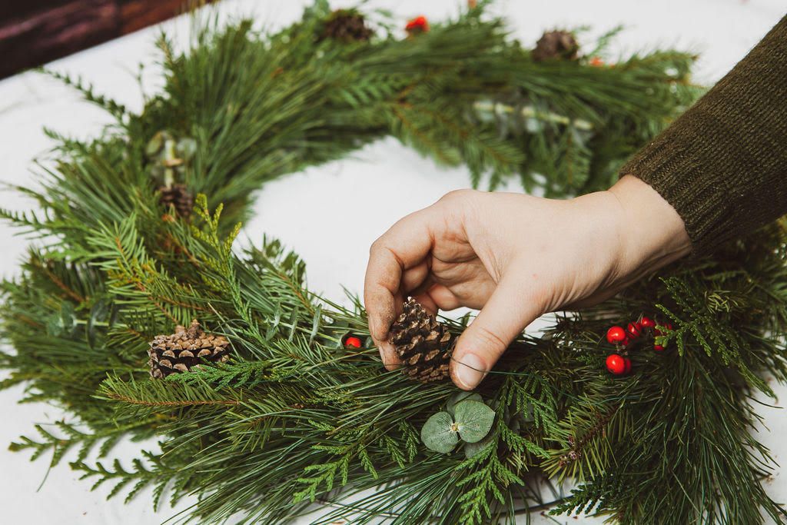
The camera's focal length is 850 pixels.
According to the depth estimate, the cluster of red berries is 50 cm from the camera.
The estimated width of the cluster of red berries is 4 cm.
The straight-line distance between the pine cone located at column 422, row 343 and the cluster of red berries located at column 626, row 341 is 13 cm.
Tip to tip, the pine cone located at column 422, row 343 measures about 5 cm.
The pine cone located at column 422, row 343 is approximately 3 cm in width.
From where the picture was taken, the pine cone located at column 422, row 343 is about 46 cm away.
